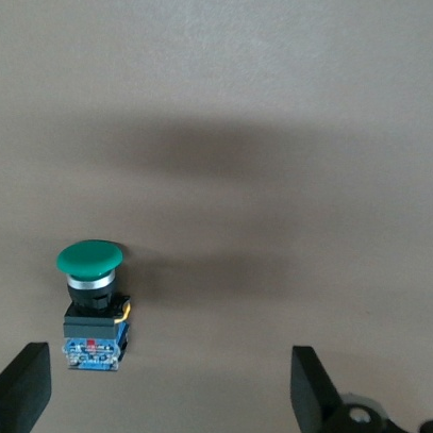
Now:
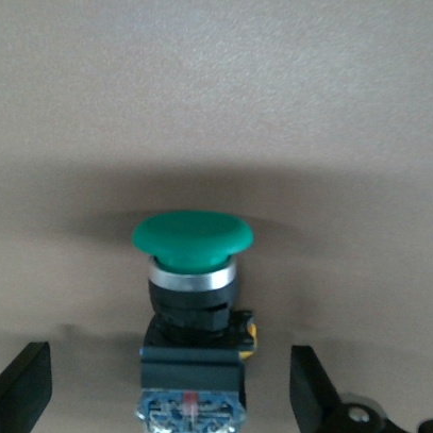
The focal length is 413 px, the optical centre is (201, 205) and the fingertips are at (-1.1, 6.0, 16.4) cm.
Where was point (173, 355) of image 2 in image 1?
[80, 321]
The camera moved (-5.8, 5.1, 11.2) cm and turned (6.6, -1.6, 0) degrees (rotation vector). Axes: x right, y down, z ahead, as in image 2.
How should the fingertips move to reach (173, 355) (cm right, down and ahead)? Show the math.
Match in image 1: (80, 321)
Lens distortion: small
Corrected for the turn = (80, 321) rotated by (-6.6, 1.6, 0) degrees = (88, 373)
Shift in x = 88 - 173 = -85 px
Pixels from centre = 88 - 201 = -113 px
Depth = (focal length * move right - pixels from centre * move ahead) / shift = (413 * (-5.8) - (-113) * 11.2) / (-85) = (-2395.4 - (-1265.6)) / (-85) = -1129.8 / (-85) = 13.3 cm
Right of the camera = (x - centre x) * depth / focal length = (173 - 201) * 13.3 / 413 = -0.9 cm
Down from the camera = (y - centre y) * depth / focal length = (355 - 205) * 13.3 / 413 = 4.8 cm
Offset = (right, down, depth) - fingertips = (-0.9, 4.8, 13.3) - (-1.1, 6.0, 16.4) = (0.2, -1.2, -3.1) cm
If I closed now, would that point be between the fingertips? maybe
